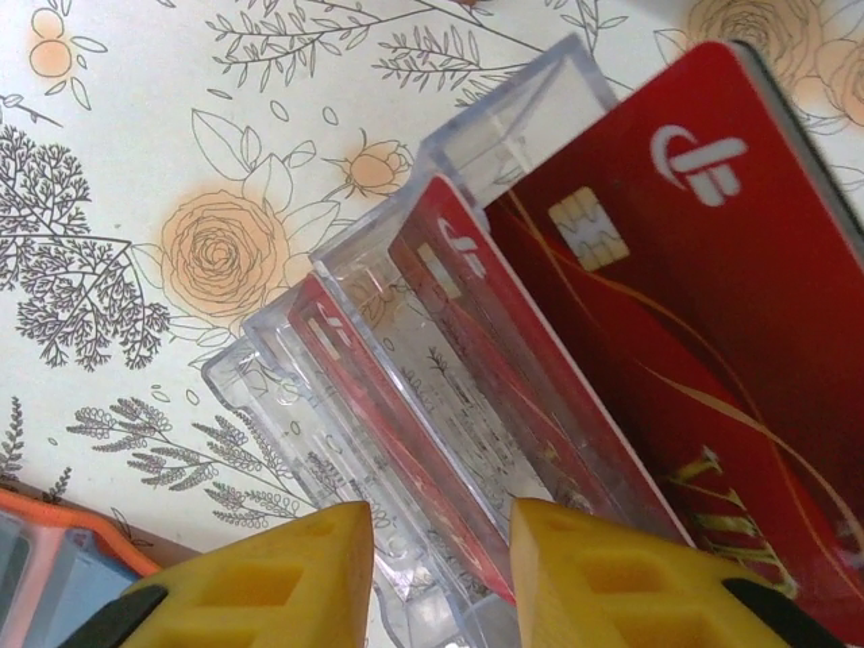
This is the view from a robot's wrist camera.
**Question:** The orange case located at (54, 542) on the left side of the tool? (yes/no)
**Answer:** Yes.

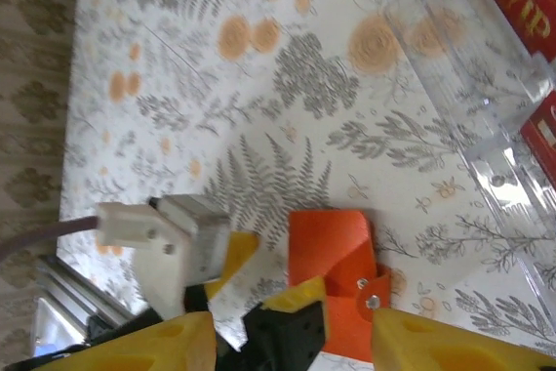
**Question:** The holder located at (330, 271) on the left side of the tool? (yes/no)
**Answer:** No.

